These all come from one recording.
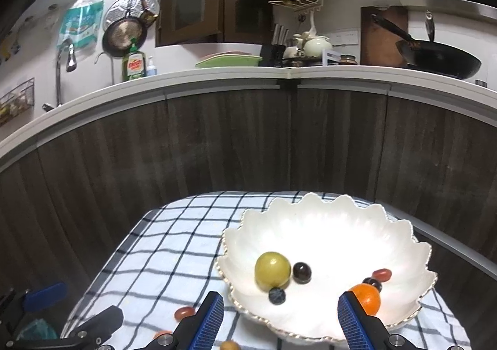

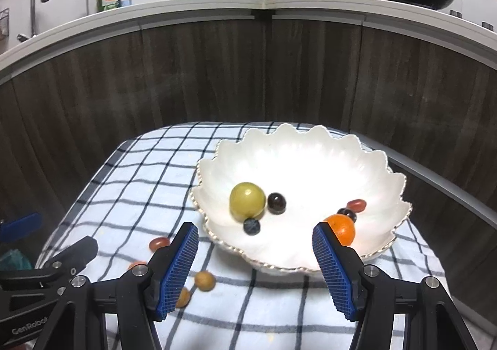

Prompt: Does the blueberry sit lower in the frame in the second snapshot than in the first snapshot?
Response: No

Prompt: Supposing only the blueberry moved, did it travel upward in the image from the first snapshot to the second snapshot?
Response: Yes

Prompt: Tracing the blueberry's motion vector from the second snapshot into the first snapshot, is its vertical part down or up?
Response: Down

